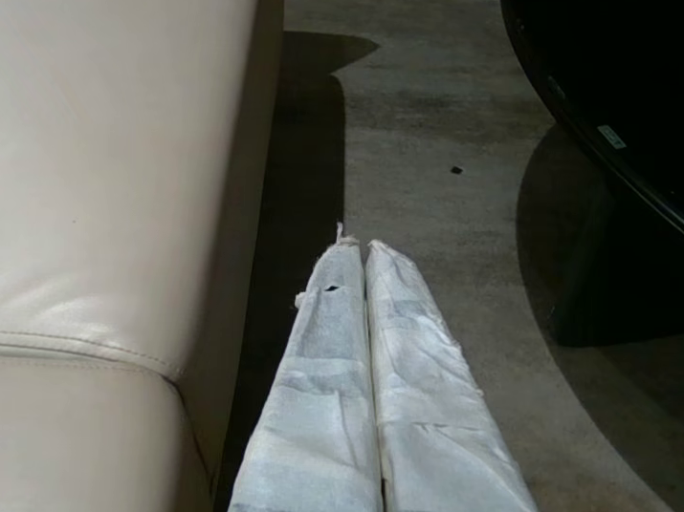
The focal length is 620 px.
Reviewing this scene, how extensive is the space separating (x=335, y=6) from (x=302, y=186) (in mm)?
559

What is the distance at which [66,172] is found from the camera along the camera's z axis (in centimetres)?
40.7

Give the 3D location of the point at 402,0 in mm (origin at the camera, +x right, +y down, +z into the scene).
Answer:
(128, -554, 1391)

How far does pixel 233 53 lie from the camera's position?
1.697 feet

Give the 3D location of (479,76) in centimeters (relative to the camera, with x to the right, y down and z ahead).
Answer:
(26.2, -34.2, 123.0)

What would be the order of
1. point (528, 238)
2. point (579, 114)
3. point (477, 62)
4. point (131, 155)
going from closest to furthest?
1. point (131, 155)
2. point (579, 114)
3. point (528, 238)
4. point (477, 62)

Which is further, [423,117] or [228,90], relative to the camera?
[423,117]

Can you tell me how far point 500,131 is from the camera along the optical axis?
113.1 centimetres

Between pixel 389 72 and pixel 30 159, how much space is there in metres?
0.914

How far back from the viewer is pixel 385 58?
1.252 metres

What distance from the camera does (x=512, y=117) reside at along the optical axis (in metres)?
1.160

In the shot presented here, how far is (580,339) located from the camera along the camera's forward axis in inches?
32.70

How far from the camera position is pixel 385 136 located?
1106 millimetres

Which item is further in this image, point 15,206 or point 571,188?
point 571,188

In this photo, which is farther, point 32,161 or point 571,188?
point 571,188

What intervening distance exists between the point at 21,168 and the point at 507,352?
0.646 meters

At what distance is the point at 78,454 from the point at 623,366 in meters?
0.746

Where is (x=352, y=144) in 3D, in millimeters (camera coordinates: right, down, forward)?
(15, -190, 1087)

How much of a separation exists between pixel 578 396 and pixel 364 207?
41.7 cm

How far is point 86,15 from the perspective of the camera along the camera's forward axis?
51.4 centimetres

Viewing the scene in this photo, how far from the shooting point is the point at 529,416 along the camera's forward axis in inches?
30.87

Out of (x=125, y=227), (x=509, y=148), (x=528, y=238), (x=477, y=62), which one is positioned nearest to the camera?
(x=125, y=227)

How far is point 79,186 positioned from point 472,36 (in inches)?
43.02
